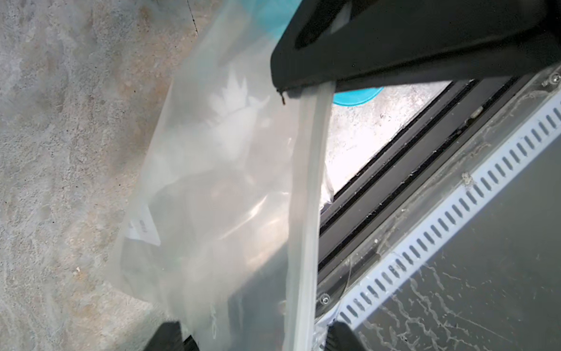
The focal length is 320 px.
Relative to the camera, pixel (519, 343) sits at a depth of 445 mm.
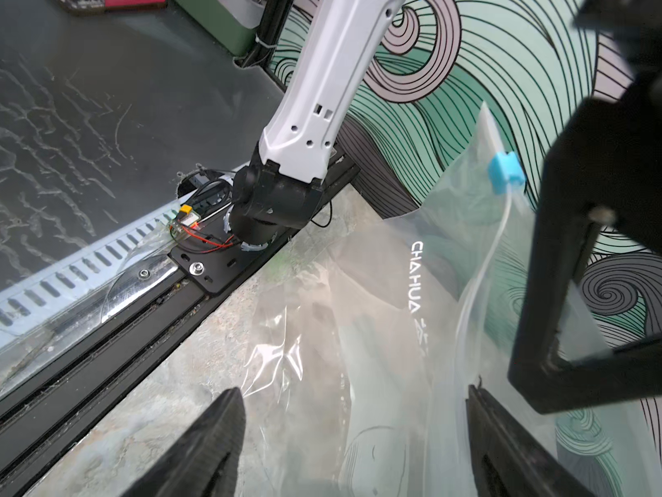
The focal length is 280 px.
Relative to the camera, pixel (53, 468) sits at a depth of 243 mm.
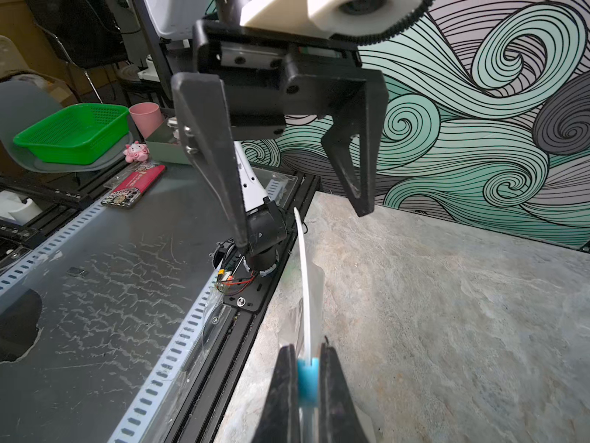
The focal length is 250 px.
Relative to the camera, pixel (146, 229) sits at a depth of 604 mm.
